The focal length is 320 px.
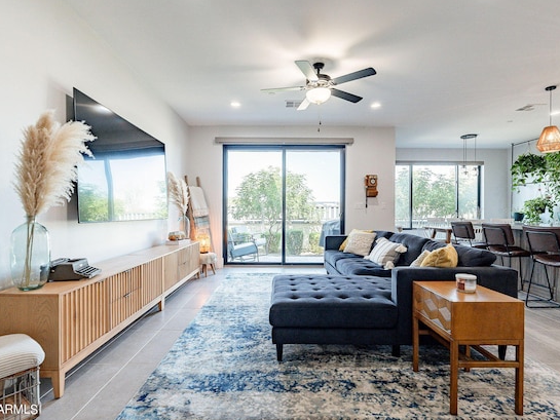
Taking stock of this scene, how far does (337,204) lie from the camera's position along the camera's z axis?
251 inches

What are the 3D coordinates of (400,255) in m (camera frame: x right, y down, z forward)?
(1.46, 0.55, 3.83)

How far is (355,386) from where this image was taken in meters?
2.00

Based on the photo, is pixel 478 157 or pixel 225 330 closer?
pixel 225 330

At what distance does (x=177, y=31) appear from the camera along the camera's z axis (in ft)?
9.51

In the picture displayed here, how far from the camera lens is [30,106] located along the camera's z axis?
7.38ft

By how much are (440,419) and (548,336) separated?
191 cm

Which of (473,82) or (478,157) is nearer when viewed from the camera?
(473,82)

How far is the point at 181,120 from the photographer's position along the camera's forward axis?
569 centimetres

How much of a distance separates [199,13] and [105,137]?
4.36 ft

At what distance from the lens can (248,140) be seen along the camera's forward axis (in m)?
6.17

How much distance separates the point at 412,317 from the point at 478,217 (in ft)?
23.1

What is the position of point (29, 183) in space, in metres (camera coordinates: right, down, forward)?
(-1.45, -0.16, 1.93)

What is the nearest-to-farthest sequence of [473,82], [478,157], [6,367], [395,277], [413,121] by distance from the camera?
[6,367] → [395,277] → [473,82] → [413,121] → [478,157]

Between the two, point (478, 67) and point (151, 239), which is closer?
point (478, 67)

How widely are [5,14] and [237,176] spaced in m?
4.45

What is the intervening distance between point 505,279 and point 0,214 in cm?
338

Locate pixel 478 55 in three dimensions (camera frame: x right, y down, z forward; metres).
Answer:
(2.03, -1.58, 3.21)

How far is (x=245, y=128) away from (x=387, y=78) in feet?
10.0

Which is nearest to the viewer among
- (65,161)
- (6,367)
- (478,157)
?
(6,367)

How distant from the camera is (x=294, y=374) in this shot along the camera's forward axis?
2.17 metres

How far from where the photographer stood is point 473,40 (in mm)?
2918

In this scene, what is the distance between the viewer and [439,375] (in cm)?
211
